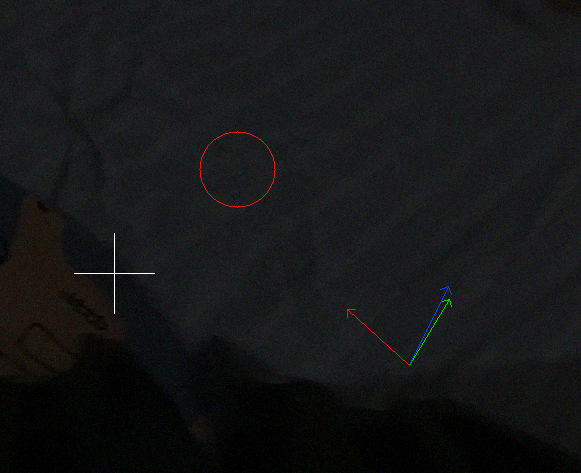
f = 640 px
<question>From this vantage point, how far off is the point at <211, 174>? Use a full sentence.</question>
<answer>The depth at the point at <211, 174> is 21.2 cm.</answer>
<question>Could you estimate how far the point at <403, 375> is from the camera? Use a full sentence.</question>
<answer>The z-distance from the camera to the point at <403, 375> is 17.7 cm.</answer>
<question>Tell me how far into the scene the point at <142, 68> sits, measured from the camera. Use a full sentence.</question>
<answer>Looking through the camera, the point at <142, 68> is about 24.1 cm away.</answer>
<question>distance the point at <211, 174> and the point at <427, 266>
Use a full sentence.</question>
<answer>The point at <211, 174> and the point at <427, 266> sit about 7.7 cm from each other.</answer>
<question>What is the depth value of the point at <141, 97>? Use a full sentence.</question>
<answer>Along the camera's viewing axis, the point at <141, 97> is 23.0 cm out.</answer>
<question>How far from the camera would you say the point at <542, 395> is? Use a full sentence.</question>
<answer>The distance from the camera to the point at <542, 395> comes out to 18.0 cm.</answer>
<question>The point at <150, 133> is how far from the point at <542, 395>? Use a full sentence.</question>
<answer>Measured in 3D, the distance from the point at <542, 395> to the point at <150, 133> is 15.5 cm.</answer>
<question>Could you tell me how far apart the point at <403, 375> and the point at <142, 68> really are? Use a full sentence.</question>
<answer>The real-world distance between the point at <403, 375> and the point at <142, 68> is approximately 15.1 cm.</answer>
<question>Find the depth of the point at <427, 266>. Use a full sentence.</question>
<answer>The distance from the camera to the point at <427, 266> is 20.4 cm.</answer>
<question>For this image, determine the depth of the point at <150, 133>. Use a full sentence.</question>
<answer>The camera sees the point at <150, 133> at a depth of 21.9 cm.</answer>
